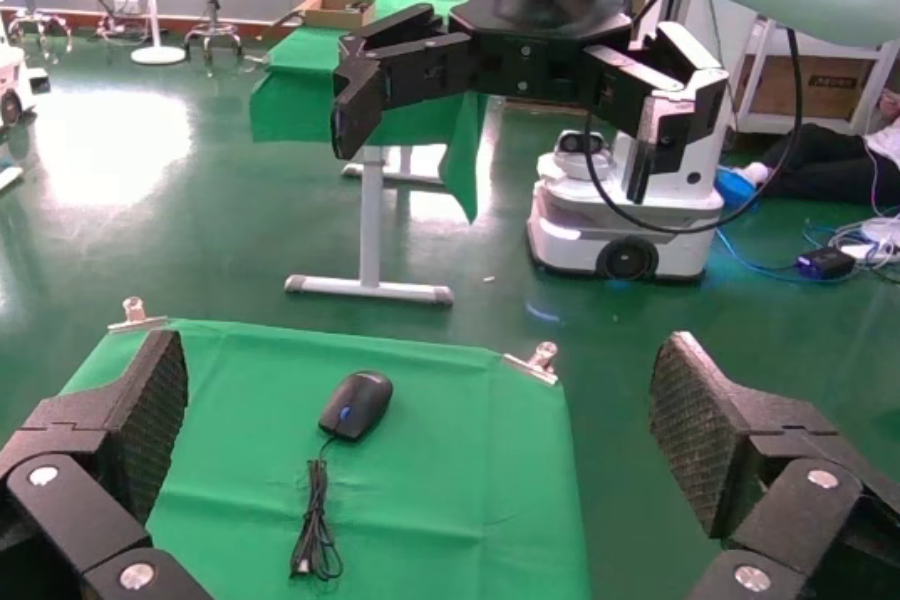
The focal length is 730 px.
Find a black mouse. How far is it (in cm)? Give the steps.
Position in the image: (361, 396)
Endpoints: (336, 437), (379, 372)
Size in pixels = sqrt((379 - 336)^2 + (437 - 372)^2) = 78 px
Physical size: about 9.2 cm
Distance from the camera = focal length * physical size / size in pixels = 730 * 9.2 / 78 = 86.1 cm
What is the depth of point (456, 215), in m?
2.906
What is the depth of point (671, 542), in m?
1.608
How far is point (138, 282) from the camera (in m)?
2.420
